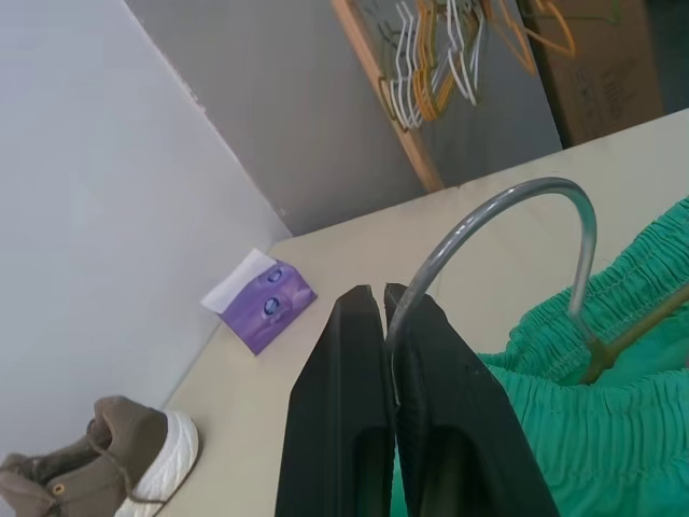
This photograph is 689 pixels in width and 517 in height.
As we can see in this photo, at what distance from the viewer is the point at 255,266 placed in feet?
2.077

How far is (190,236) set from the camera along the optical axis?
2.337ft

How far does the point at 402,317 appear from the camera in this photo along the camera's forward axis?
75mm

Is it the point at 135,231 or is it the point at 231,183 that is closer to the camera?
the point at 135,231

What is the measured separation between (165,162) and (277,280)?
0.306m

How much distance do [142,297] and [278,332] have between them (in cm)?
21.4

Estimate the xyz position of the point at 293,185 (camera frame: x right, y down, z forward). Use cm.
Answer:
(-10.1, -15.0, 84.4)

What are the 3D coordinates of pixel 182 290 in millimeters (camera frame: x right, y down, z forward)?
(-259, 46, 679)

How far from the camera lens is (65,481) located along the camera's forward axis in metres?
0.375

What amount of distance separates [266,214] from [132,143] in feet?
0.931

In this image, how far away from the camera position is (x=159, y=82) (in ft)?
2.373

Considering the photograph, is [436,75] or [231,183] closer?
[436,75]

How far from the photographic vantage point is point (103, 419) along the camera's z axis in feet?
1.415

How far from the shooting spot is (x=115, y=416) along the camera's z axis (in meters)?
0.430

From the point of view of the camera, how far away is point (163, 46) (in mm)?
734

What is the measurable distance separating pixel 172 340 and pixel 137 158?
291 mm

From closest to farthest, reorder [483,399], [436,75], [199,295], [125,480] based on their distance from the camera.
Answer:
[483,399]
[125,480]
[436,75]
[199,295]

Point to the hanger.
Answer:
(509, 198)
